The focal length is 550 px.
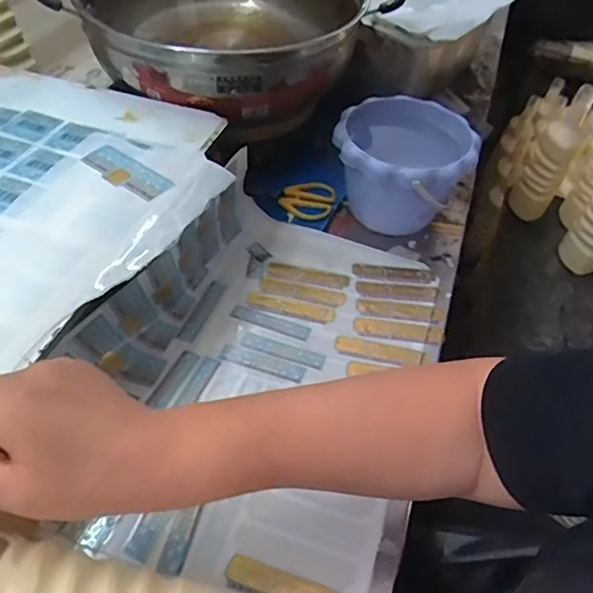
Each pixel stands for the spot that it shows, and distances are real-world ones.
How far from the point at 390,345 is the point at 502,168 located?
93.7 centimetres

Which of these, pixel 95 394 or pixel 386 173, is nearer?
pixel 95 394

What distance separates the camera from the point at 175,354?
0.53 metres

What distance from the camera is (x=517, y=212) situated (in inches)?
42.69

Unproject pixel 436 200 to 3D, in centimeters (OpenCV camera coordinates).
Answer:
(14.8, -10.2, 58.5)

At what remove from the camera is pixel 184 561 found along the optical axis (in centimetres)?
41.4

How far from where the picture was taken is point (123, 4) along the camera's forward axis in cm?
65.8

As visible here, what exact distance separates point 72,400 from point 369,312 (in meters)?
0.36

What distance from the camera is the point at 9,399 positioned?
26.6cm

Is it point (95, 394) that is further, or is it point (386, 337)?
point (386, 337)

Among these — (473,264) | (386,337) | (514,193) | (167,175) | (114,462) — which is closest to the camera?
(114,462)

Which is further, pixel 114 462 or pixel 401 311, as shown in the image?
pixel 401 311

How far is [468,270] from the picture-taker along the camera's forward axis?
1461 mm

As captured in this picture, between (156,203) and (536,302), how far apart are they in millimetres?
735

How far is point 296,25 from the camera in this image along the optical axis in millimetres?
712

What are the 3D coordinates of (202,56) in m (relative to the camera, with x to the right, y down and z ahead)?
(-0.091, -0.233, 0.536)

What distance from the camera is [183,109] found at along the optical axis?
1.874ft

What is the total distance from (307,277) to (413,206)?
14.2 centimetres

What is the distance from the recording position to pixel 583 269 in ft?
3.22

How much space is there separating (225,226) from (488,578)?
0.44 m

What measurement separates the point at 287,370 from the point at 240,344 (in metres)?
0.05

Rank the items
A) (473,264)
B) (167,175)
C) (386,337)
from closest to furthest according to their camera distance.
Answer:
1. (167,175)
2. (386,337)
3. (473,264)

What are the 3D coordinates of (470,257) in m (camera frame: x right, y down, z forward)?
(0.449, -0.100, 1.420)
